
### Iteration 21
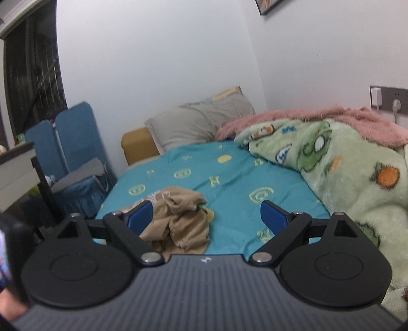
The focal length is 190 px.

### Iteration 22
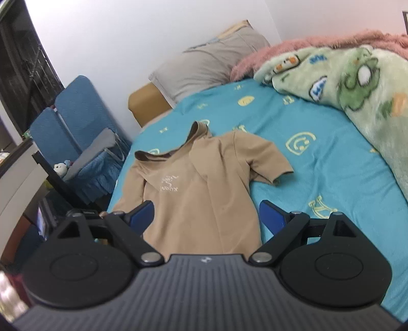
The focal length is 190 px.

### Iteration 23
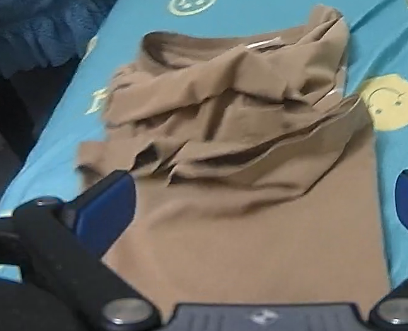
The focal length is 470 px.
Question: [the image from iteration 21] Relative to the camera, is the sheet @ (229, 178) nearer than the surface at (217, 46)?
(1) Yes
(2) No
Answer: 1

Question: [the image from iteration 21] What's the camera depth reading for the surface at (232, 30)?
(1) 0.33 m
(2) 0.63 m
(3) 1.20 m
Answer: 3

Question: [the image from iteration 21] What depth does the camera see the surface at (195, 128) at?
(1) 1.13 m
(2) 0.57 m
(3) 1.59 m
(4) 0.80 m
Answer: 1

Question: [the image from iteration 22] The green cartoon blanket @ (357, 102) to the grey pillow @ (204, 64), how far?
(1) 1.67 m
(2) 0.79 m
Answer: 2

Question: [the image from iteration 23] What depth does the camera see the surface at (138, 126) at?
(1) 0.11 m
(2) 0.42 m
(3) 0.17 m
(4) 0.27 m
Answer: 2

